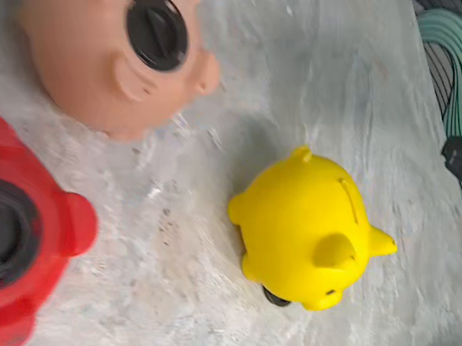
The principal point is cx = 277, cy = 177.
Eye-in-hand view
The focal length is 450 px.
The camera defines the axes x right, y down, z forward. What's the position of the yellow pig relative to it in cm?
(3.2, 3.5, 34.3)
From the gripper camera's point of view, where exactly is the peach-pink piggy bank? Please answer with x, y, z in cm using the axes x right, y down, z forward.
(-8.1, -6.7, 25.2)
